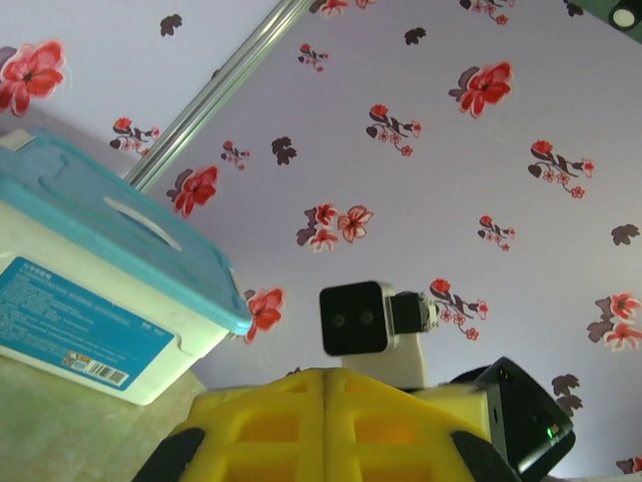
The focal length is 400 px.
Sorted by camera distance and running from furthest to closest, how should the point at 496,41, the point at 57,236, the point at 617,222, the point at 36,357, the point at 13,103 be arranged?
the point at 496,41 > the point at 617,222 > the point at 13,103 > the point at 36,357 > the point at 57,236

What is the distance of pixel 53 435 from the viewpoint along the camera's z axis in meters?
0.391

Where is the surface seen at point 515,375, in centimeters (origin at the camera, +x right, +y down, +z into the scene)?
(12.1, 8.4, 24.4)

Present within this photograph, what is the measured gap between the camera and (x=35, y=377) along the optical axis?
1.412 ft

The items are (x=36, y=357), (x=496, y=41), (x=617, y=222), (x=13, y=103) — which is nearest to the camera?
(x=36, y=357)

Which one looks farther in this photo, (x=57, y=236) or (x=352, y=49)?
(x=352, y=49)

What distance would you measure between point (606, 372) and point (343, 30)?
75.8 cm

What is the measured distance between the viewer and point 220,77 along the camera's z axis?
0.772m

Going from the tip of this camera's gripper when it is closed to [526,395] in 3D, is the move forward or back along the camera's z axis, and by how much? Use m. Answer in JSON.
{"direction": "forward", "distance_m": 0.139}

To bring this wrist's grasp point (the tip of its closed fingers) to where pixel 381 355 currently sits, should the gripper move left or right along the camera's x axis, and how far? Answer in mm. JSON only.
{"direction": "right", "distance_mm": 33}

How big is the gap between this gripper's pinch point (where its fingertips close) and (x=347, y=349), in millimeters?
135

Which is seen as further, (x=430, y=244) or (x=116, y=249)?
(x=430, y=244)

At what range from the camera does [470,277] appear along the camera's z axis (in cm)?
67.2

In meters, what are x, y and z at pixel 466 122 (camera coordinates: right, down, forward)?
(0.263, -0.214, 0.707)

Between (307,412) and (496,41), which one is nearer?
(307,412)

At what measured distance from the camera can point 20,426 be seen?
374 millimetres

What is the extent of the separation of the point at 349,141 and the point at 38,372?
58.6cm

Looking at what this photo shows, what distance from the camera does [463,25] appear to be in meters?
0.731

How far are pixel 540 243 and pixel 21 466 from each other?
73.1cm

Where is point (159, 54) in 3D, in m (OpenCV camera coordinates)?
(-0.268, -0.309, 0.651)

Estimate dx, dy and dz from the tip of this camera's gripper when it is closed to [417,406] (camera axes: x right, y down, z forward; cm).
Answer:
(1.7, 0.0, -2.3)

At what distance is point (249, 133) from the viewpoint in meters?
0.782

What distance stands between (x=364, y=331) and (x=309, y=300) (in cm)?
50.1

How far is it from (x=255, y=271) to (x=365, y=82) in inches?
16.38

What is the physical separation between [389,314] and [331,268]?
0.497m

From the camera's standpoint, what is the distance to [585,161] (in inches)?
26.01

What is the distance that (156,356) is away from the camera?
1.563 ft
